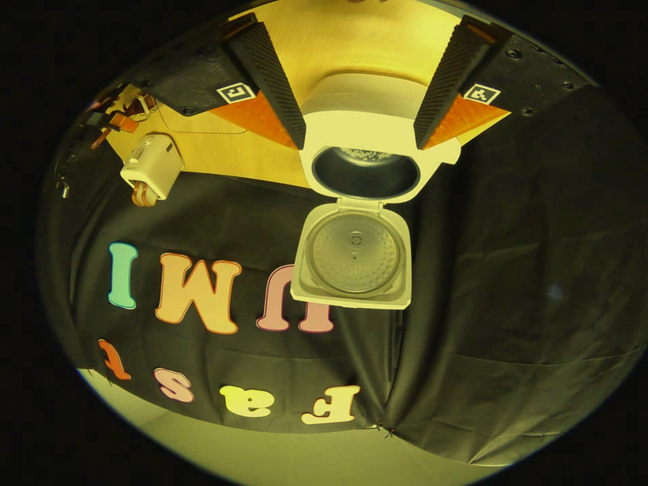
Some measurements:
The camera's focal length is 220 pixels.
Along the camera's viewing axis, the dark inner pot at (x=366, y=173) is 44.0cm out.
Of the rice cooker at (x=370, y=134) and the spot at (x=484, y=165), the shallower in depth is the rice cooker at (x=370, y=134).
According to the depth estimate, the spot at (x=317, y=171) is 37.1cm from the camera.
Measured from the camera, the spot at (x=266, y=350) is 73.9cm away.
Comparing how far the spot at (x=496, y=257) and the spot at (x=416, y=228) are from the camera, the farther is the spot at (x=416, y=228).
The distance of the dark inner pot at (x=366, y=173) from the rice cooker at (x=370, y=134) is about 23.5cm.
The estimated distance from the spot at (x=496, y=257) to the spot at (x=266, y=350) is 88.9cm.
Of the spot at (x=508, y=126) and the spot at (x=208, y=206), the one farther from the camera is the spot at (x=208, y=206).
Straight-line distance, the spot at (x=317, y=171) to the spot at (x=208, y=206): 60.2cm.
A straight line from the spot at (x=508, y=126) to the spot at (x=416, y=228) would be 59.6cm long.
